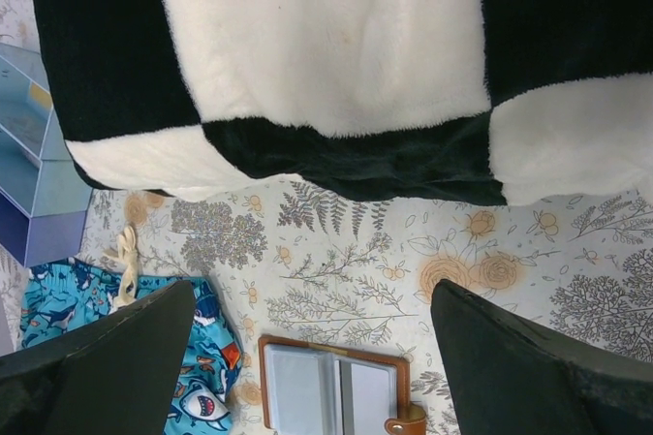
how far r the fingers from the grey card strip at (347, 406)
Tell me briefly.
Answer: 28.5 centimeters.
